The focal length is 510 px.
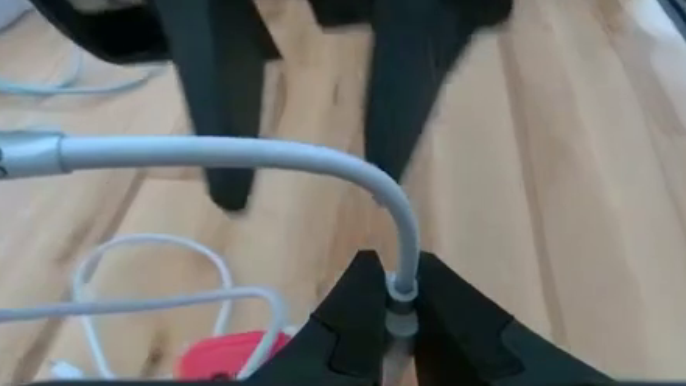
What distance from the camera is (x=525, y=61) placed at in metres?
0.37

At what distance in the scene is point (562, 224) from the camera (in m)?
0.26

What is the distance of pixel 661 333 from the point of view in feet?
0.69

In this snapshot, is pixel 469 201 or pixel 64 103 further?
pixel 64 103

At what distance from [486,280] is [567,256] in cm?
4.3

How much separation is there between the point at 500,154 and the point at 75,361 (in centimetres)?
24.3

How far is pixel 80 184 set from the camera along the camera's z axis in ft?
1.01

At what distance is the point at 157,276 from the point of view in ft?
0.83

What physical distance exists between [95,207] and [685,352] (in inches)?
11.93

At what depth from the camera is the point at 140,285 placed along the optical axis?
0.815ft

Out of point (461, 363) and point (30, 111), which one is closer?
point (461, 363)

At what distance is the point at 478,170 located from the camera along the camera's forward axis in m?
0.29

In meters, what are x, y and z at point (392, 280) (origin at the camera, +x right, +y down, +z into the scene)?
(0.009, 0.016, 0.092)

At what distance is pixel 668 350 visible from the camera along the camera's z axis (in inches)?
8.03

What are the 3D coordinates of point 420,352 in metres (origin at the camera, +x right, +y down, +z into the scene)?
(0.014, 0.028, 0.088)

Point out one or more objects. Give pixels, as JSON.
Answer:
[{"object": "white USB cable", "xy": [193, 156]}]

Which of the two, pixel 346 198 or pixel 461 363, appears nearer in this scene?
pixel 461 363

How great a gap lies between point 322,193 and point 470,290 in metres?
0.20
